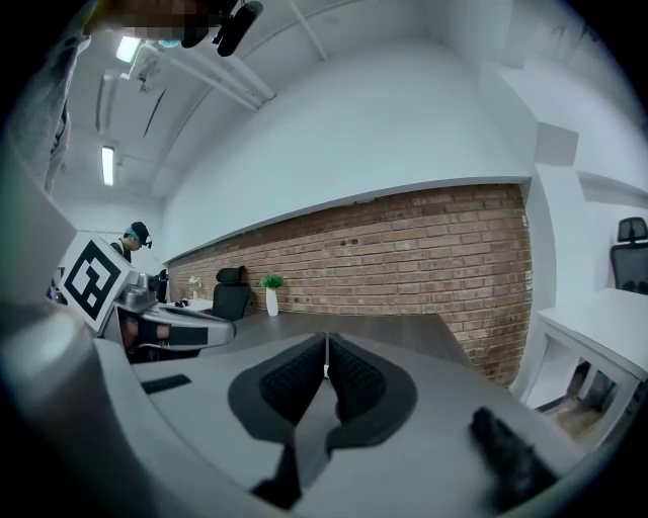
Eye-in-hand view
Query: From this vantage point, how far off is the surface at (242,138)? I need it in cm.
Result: roughly 126.1 centimetres
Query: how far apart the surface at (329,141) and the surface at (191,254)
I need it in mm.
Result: roughly 2550 millimetres
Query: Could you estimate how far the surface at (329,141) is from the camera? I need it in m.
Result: roughly 0.840 metres
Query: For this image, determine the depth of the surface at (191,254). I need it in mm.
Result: roughly 1985 millimetres
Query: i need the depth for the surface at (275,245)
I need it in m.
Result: roughly 1.178 metres
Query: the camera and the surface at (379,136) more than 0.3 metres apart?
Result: yes
